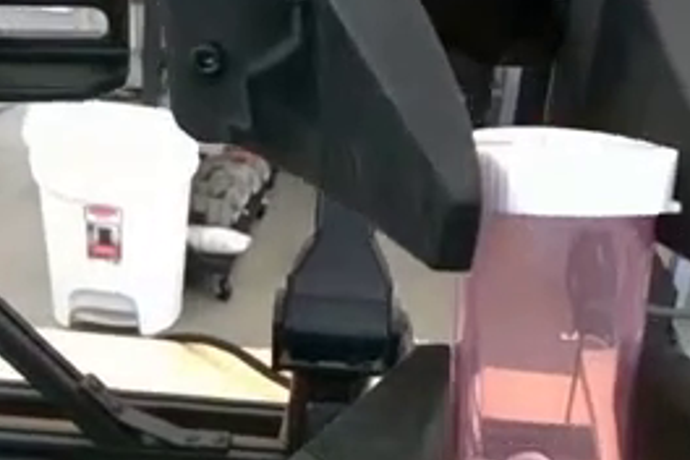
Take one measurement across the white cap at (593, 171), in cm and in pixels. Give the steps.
True size: about 2.1 cm
Edges: (482, 171), (675, 171)
Size in pixels = 675 - 482 = 193 px
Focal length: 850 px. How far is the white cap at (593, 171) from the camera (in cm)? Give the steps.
Depth = focal length * true size / size in pixels = 850 * 2.1 / 193 = 9.2 cm
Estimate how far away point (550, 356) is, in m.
0.095
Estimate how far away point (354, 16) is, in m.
0.103
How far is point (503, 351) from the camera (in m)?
0.096
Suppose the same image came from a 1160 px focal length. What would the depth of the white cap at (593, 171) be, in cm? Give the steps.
Depth = focal length * true size / size in pixels = 1160 * 2.1 / 193 = 12.6 cm
